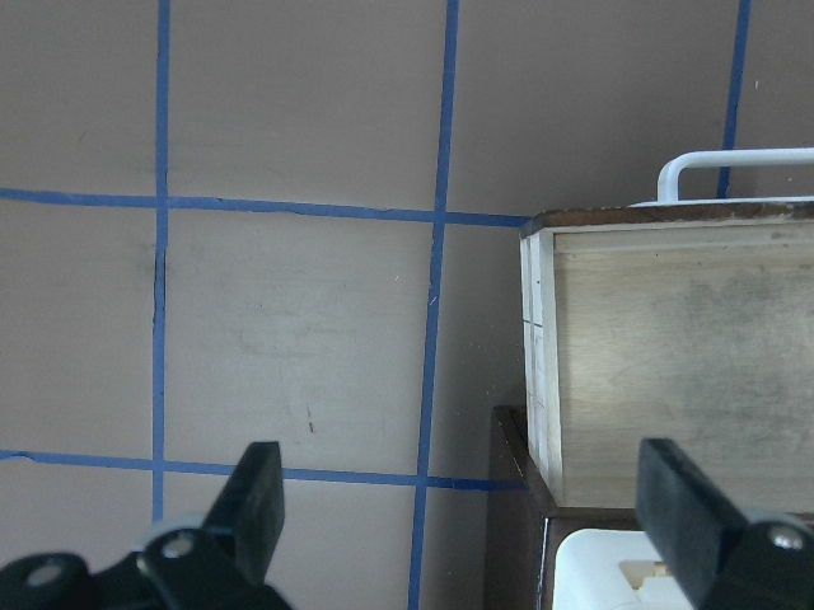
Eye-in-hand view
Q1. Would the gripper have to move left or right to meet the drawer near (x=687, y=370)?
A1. right

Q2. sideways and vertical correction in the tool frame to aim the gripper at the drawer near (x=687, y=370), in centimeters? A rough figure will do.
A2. 16 centimeters right; 5 centimeters down

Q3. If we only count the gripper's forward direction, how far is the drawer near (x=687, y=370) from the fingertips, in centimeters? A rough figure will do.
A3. 23 centimeters

